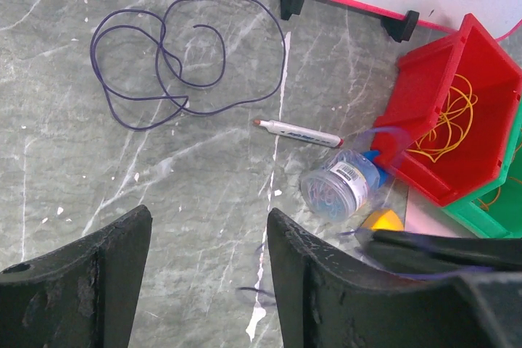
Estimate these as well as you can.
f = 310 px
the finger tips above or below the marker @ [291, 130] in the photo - below
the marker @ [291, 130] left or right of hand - right
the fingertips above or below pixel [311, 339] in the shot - above
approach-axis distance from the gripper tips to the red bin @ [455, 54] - 22.3 cm
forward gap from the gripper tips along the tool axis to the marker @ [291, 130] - 16.2 cm
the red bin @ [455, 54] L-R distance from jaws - right: 24.8 cm
